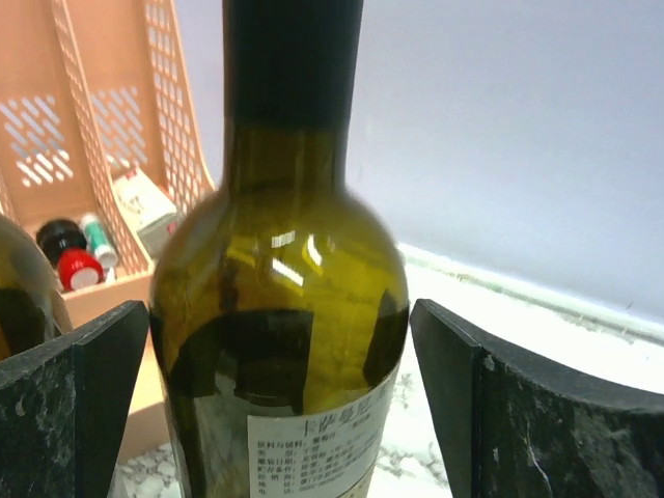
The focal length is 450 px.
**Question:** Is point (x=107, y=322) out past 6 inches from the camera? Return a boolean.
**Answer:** false

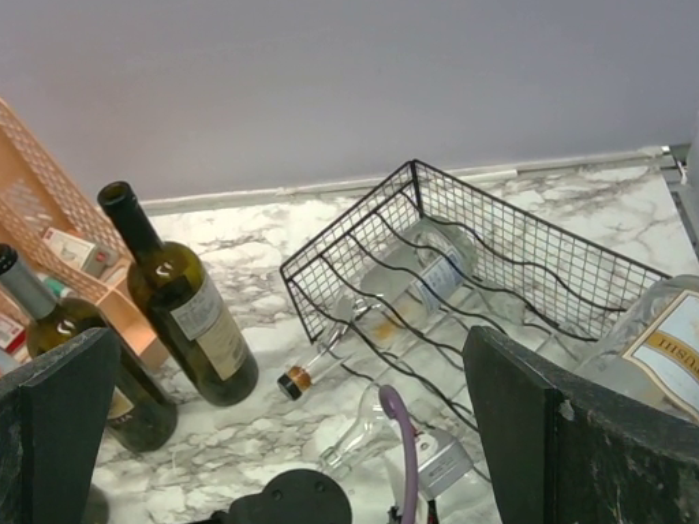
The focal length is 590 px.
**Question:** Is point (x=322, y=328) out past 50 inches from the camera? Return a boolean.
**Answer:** false

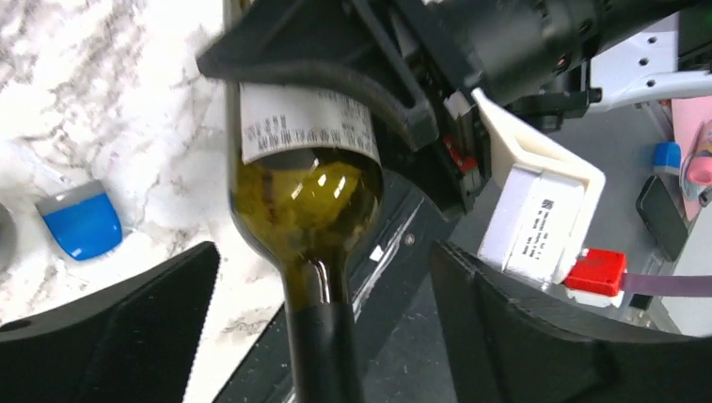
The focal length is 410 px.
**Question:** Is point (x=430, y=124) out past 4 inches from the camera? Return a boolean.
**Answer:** true

